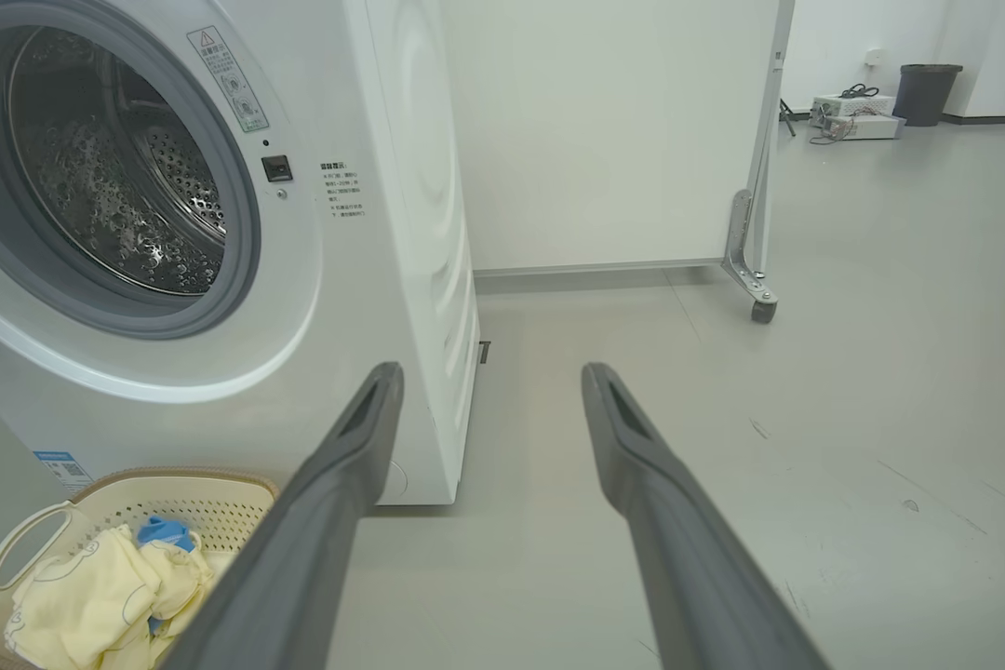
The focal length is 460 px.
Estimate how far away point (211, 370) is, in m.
0.523
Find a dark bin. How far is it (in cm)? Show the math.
Location: (927, 80)
Opposite edges: (922, 126), (932, 64)
Size in the image = √((932 - 922)² + (126 - 64)²) = 63 px
True size ≈ 27.0 cm
Depth = focal length · true size / size in the image = 460 · 27.0 / 63 = 197.1 cm
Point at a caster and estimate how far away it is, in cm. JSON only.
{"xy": [761, 310], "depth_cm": 92.9}
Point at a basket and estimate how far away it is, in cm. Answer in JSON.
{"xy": [211, 499], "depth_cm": 57.4}
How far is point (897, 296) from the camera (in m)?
0.967
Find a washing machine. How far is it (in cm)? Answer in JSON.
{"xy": [170, 182], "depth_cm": 63.2}
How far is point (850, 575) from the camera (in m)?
0.508
